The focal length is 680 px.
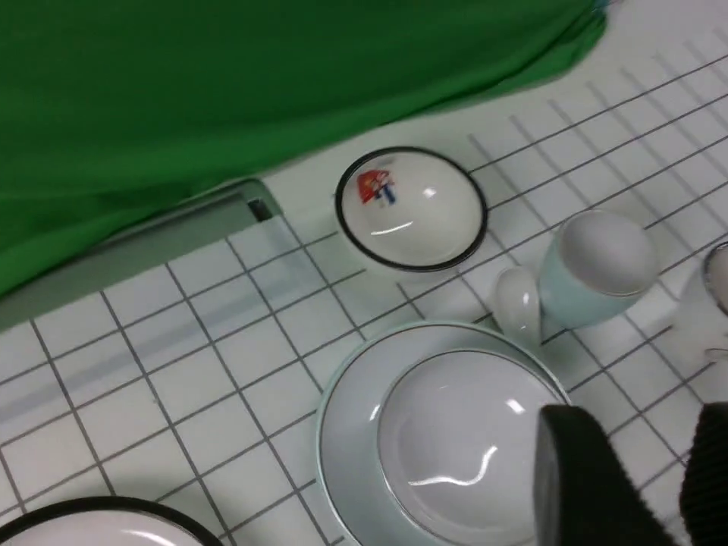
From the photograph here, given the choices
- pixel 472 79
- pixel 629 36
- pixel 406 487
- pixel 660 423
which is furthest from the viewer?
pixel 629 36

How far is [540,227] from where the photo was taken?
1.841ft

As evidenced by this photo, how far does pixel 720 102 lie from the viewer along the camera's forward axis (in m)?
0.665

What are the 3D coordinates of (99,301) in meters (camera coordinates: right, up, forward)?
(-0.182, -0.020, 0.477)

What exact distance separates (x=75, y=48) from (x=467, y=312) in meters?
0.309

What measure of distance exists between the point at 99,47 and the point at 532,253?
342 millimetres

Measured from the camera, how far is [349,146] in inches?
22.70

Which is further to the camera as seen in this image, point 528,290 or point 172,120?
point 528,290

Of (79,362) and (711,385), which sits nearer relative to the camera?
(79,362)

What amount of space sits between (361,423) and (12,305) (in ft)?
0.811

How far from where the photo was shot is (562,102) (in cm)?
63.6

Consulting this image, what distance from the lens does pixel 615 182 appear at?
1.953 feet

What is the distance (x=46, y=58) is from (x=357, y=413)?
0.276m

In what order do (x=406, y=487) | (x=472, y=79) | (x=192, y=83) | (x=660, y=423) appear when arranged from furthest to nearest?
(x=472, y=79), (x=660, y=423), (x=192, y=83), (x=406, y=487)

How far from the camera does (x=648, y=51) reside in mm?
687

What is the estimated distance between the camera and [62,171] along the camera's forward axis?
0.444 meters

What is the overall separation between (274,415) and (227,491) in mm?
56

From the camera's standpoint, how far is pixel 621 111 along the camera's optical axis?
64.1 cm

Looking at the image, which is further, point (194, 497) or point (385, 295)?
point (385, 295)

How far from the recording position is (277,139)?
535mm

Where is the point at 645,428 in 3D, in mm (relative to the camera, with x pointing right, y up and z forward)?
(200, -111, 483)

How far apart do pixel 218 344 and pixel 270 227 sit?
10.3 cm

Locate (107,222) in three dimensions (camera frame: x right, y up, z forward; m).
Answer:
(-0.181, 0.036, 0.489)
